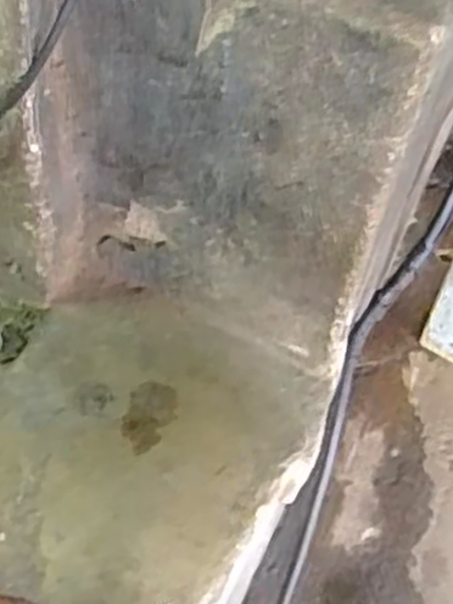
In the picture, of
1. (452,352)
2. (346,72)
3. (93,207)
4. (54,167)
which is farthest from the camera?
(452,352)

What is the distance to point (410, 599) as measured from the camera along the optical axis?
722mm

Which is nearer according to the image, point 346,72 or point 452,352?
point 346,72

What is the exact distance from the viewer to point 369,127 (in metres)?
0.384

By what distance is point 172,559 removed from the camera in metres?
0.470

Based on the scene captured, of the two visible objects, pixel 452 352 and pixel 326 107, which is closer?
pixel 326 107

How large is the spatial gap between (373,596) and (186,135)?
1.495 feet

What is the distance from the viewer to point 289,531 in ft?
2.402

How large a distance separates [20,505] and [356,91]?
11.72 inches

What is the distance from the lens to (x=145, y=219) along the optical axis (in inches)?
20.10

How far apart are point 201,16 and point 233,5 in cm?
1.8

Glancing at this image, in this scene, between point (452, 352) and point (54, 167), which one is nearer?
point (54, 167)

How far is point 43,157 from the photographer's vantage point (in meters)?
0.447

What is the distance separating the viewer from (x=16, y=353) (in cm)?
53.9

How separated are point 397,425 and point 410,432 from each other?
1.4 centimetres

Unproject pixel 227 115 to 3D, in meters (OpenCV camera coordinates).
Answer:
(0.000, -0.098, 0.415)

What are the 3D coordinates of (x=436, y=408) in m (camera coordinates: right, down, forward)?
(0.203, 0.100, 0.827)

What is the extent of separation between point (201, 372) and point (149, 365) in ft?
0.113

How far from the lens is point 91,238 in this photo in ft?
1.791

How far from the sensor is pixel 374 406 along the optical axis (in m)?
0.819

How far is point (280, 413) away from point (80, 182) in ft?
0.632

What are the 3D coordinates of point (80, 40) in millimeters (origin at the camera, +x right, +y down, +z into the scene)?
(-77, -137, 409)

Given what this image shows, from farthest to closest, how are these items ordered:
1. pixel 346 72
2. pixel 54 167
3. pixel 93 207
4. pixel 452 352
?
1. pixel 452 352
2. pixel 93 207
3. pixel 54 167
4. pixel 346 72
